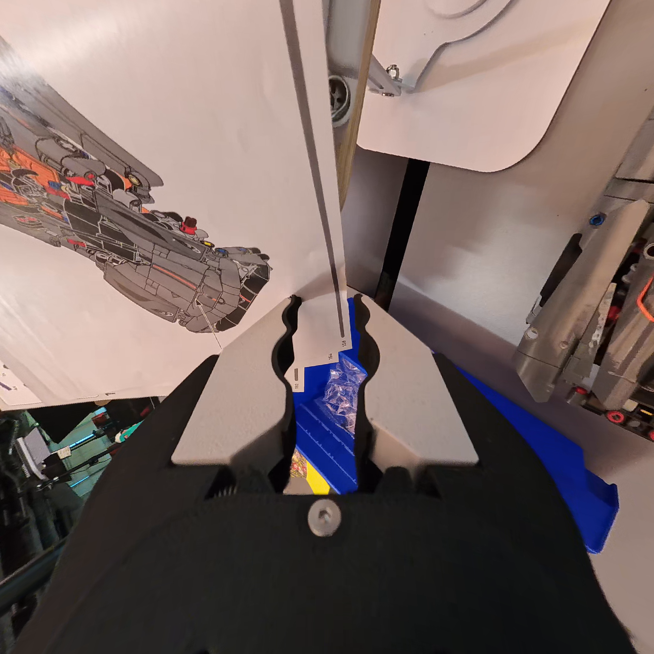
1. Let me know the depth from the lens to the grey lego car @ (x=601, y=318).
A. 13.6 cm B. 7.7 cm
A
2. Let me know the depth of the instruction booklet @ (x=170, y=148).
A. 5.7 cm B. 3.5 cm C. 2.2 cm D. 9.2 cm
D
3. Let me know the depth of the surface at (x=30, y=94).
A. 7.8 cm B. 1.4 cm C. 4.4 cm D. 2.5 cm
A
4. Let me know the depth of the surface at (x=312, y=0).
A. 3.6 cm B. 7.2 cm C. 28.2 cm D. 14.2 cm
B
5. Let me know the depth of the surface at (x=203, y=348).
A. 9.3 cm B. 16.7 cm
B
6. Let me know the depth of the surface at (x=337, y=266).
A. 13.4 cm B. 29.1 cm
A
